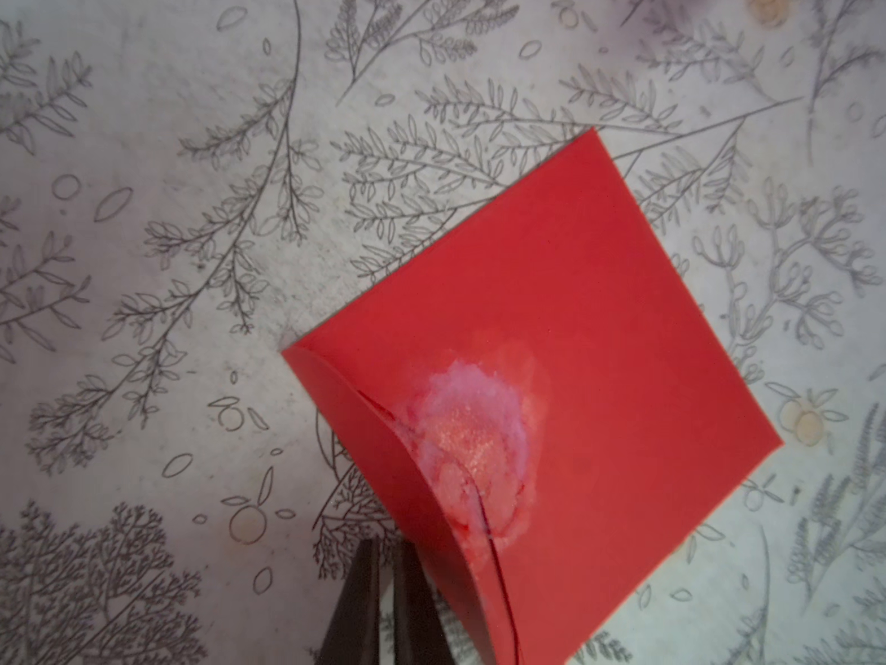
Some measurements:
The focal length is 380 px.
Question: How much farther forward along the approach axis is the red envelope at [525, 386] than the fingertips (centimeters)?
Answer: 2.6 cm

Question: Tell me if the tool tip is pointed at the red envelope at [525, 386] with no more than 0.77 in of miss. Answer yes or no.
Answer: no

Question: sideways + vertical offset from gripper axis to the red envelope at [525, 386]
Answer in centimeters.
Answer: right by 3.5 cm, up by 2.9 cm

